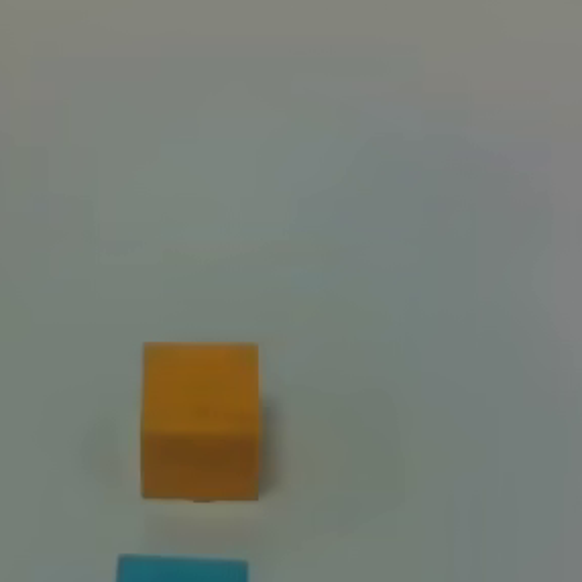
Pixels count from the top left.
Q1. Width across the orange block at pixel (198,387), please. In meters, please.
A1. 0.039 meters or so.

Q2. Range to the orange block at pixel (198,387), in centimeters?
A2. Around 42.5 centimeters.

